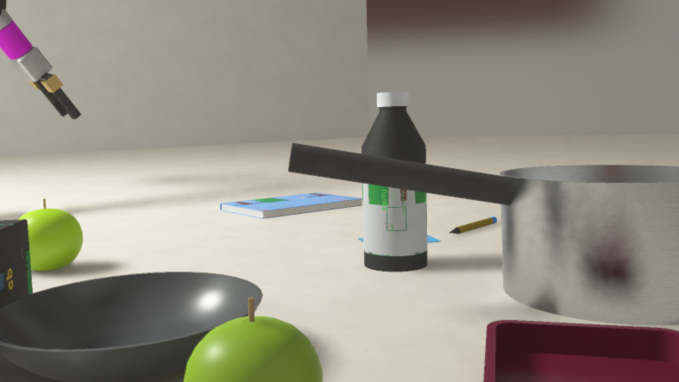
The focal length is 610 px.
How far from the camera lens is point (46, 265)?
1.956 feet

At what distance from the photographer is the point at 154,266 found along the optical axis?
24.41 inches

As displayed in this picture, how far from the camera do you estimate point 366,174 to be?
44.7cm

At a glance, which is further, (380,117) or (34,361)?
(380,117)

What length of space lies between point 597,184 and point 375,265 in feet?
0.763

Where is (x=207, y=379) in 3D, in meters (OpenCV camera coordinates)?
(-0.052, 0.075, 0.243)

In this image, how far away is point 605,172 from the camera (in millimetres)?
556

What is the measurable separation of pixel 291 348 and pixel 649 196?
27.0 centimetres

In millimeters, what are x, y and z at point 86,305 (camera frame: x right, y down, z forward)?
(-171, 78, 417)

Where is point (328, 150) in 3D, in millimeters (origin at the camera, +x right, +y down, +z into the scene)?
(-8, -30, 448)

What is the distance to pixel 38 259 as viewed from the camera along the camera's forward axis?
1.933 feet

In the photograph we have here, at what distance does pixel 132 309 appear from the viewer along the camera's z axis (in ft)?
1.401

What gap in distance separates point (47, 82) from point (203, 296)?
45.24 inches

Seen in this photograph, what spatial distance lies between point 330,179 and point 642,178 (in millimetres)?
1039

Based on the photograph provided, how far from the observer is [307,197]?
1.078 meters

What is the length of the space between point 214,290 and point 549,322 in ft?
0.723

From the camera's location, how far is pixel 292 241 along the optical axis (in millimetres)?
738

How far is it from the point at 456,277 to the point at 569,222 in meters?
0.148

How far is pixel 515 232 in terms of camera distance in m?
0.464
